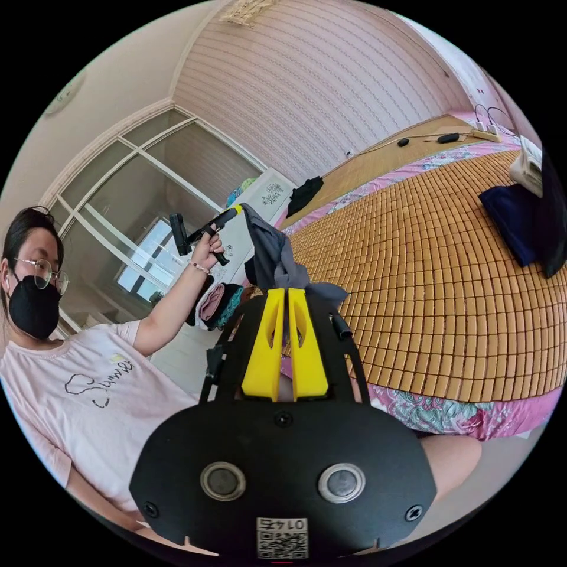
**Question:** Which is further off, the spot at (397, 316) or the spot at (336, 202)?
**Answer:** The spot at (336, 202)

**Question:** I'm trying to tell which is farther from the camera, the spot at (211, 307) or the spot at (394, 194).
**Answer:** The spot at (211, 307)

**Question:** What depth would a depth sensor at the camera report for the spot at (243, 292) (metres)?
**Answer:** 1.224 m

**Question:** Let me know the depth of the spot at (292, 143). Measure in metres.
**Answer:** 1.654 m

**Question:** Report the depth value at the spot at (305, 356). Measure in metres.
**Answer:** 0.071 m

